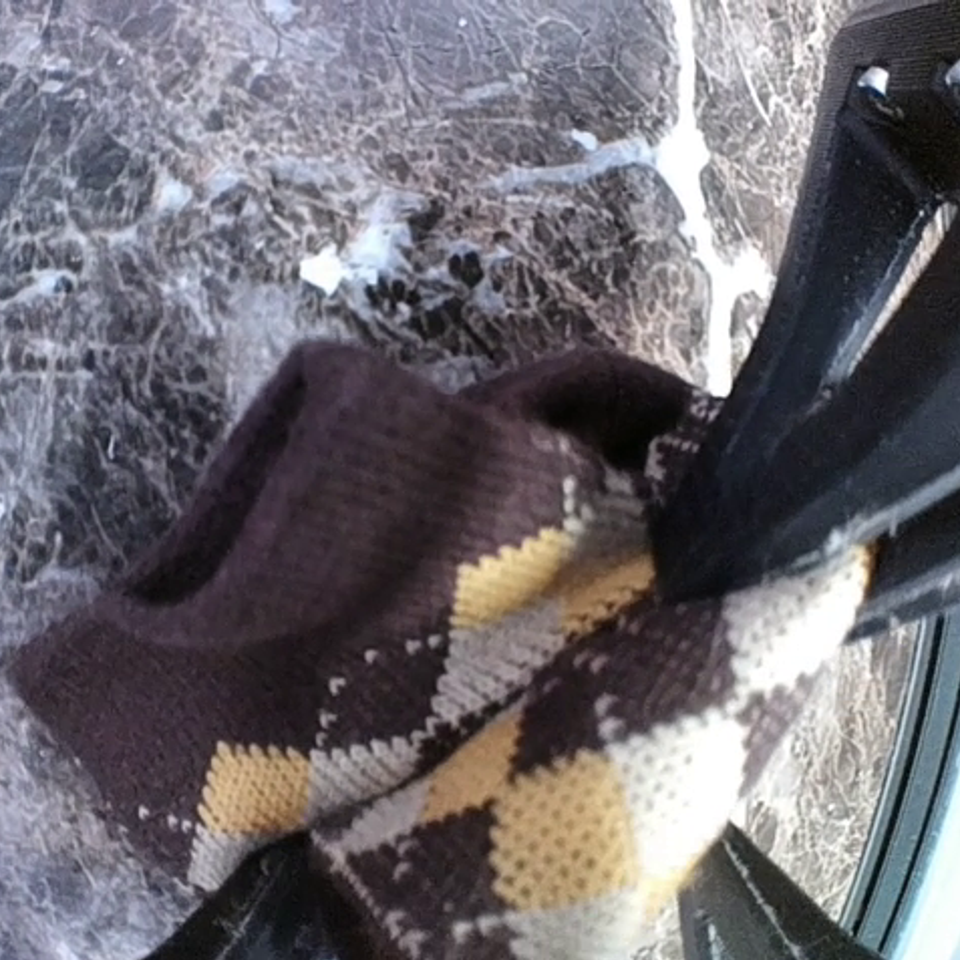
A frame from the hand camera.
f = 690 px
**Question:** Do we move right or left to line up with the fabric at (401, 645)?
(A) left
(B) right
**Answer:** (A) left

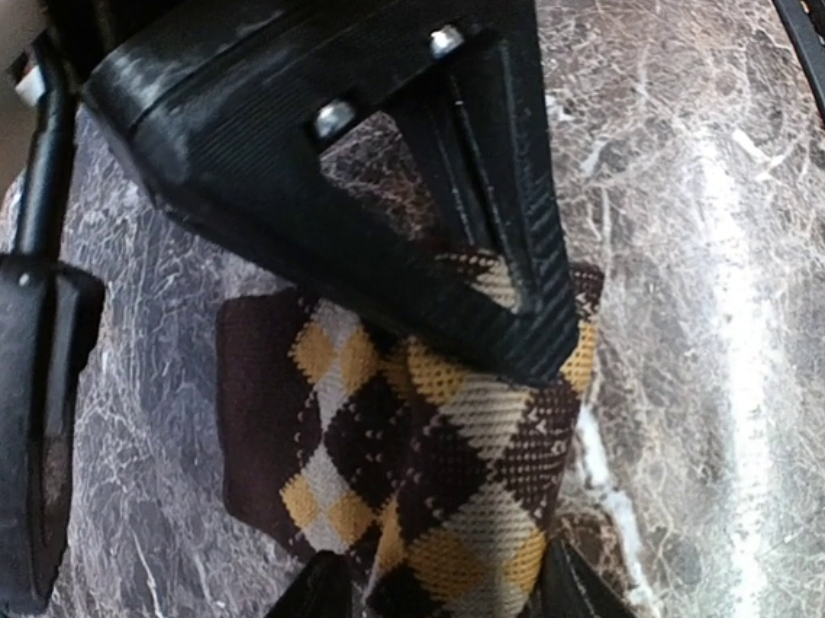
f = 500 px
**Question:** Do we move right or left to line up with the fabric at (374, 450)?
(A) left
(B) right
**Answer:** (A) left

